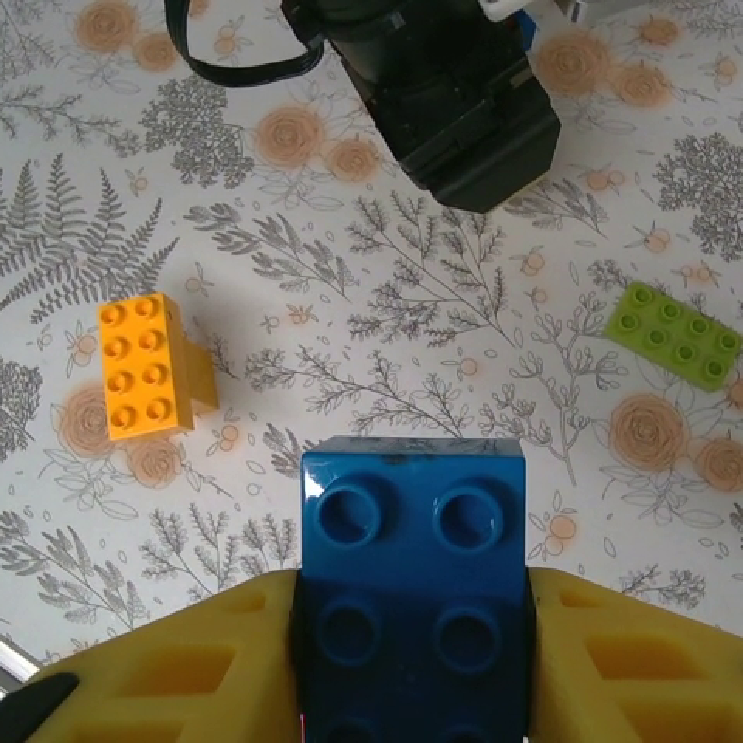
Suppose a cable pulls the blue square plastic brick seen at [415, 542] and the orange oblong brick seen at [144, 364] toward the lens at the same speed. Does the orange oblong brick seen at [144, 364] arrive first?
1) yes
2) no

2) no

If a curtain were drawn across the photo starting from the left edge, would the green oblong brick seen at [674, 332] be hidden before the centre is?
1) no
2) yes

1) no

A curtain drawn sideways across the camera's view hides the green oblong brick seen at [674, 332] sooner than the orange oblong brick seen at [144, 364]. Was it drawn from the right or left?
1) right
2) left

1) right

If the arm was aimed at the orange oblong brick seen at [144, 364] but stopped at the blue square plastic brick seen at [415, 542], on which side of its target did it miss, left or right?
1) left
2) right

2) right

Suppose the blue square plastic brick seen at [415, 542] and the green oblong brick seen at [674, 332] were aligned directly in front of the lens, one behind the other. Which would be hidden, the blue square plastic brick seen at [415, 542] or the green oblong brick seen at [674, 332]?
1) the green oblong brick
2) the blue square plastic brick

1) the green oblong brick

